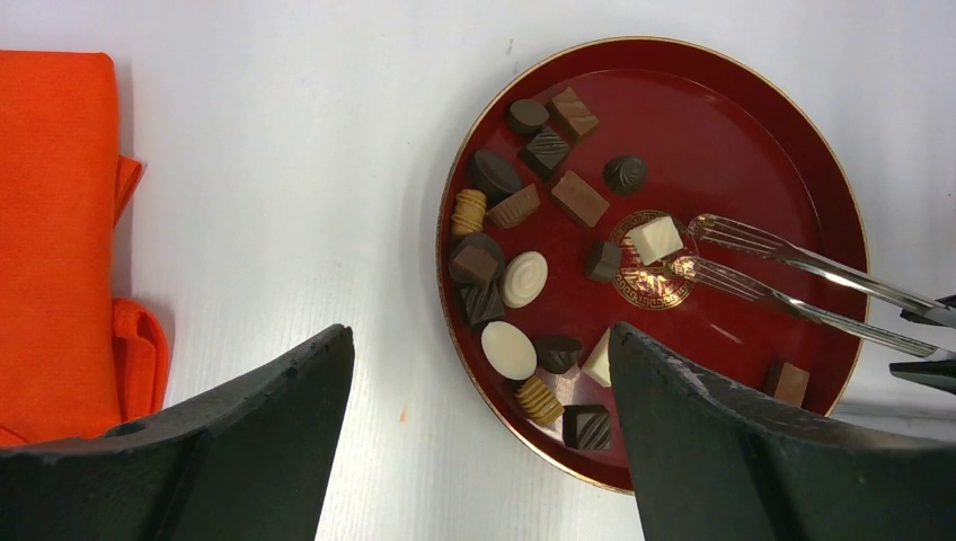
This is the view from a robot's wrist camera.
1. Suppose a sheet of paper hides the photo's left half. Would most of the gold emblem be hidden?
No
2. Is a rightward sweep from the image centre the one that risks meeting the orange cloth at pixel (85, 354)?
No
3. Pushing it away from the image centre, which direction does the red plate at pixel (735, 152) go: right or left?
Right
